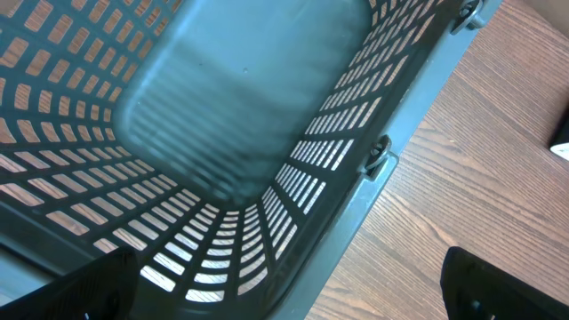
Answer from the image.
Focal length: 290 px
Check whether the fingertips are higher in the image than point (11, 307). Yep.
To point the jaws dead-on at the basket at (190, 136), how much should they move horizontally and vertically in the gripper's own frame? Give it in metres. It's 0.134 metres to the left and 0.075 metres down in the gripper's frame.
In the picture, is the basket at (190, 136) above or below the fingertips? In the picture, the basket at (190, 136) is above the fingertips.
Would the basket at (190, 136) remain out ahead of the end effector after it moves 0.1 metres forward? yep
